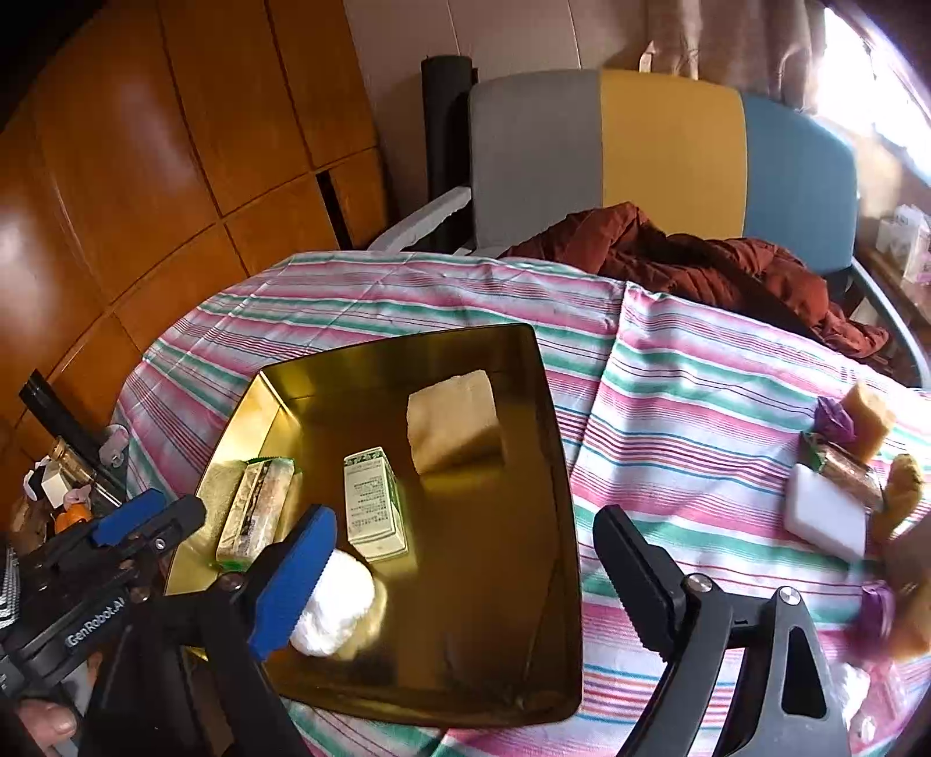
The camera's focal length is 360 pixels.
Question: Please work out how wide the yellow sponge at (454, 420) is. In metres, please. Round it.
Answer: Approx. 0.07 metres

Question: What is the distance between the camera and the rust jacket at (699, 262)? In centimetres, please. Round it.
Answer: Approx. 43 centimetres

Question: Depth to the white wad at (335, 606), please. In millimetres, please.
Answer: Approx. 174 millimetres

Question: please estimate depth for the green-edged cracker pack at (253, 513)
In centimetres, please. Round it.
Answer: Approx. 24 centimetres

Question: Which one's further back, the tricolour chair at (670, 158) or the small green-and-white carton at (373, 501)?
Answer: The tricolour chair

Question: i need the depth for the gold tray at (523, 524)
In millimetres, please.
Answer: Approx. 230 millimetres

